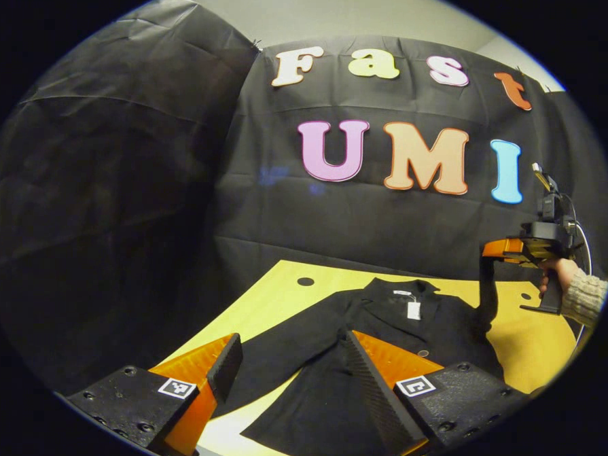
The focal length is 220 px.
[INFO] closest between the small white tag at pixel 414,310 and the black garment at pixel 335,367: the black garment
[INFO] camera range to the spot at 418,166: 70 centimetres
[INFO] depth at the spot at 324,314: 41 centimetres
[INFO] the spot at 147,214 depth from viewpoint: 50 centimetres
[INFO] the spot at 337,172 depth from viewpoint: 81 centimetres
